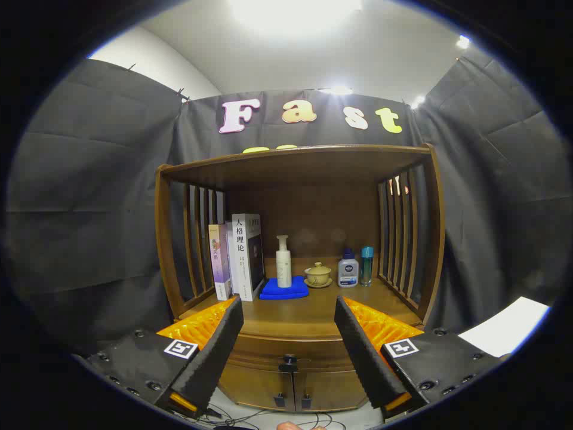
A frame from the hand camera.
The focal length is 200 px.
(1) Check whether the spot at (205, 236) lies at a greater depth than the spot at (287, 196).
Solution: no
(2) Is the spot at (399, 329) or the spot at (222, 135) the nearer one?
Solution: the spot at (399, 329)
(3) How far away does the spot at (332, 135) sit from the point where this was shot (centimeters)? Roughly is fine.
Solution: ~125 cm
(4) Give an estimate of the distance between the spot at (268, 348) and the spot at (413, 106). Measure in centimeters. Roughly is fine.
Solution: ~216 cm
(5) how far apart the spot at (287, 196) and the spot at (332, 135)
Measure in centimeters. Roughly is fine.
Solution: ~88 cm
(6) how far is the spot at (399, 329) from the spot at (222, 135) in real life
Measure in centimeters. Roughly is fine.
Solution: ~144 cm
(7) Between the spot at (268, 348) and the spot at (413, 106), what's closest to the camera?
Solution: the spot at (268, 348)
